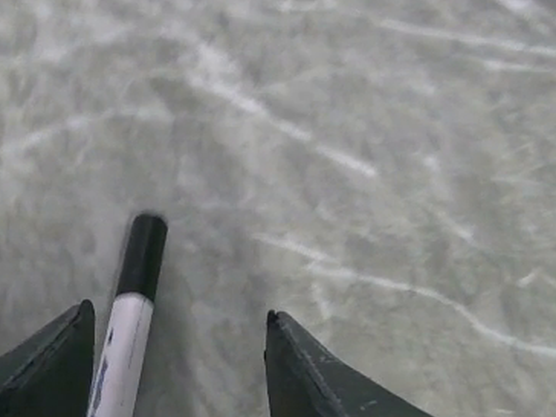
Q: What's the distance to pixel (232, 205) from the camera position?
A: 218 millimeters
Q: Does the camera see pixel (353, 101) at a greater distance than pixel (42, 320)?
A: yes
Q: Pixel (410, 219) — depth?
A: 236 millimeters
